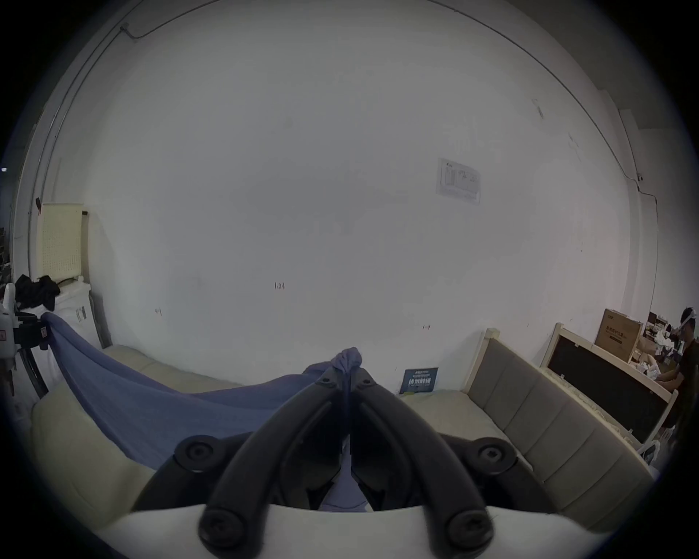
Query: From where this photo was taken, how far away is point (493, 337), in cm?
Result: Approximately 77.9 centimeters.
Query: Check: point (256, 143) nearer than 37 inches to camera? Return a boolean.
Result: True
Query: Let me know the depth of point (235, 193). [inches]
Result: Looks like 25.6 inches.
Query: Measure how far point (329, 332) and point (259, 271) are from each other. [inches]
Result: I'd say 13.8 inches.
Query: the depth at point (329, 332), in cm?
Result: Maybe 78.3 centimeters.
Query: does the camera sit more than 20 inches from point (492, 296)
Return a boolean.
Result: True
